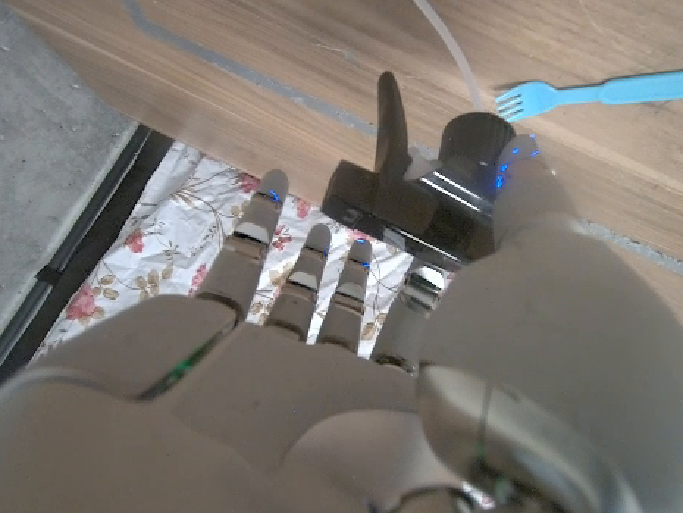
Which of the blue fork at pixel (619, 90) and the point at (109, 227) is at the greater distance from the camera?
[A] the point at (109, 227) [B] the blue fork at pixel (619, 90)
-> A
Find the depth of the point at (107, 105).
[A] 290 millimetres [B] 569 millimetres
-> B
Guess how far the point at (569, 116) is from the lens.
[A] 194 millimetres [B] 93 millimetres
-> A
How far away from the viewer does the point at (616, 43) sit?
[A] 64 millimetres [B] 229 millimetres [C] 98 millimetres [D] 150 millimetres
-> D
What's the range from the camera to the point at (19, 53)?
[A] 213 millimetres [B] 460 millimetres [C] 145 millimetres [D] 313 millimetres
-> B
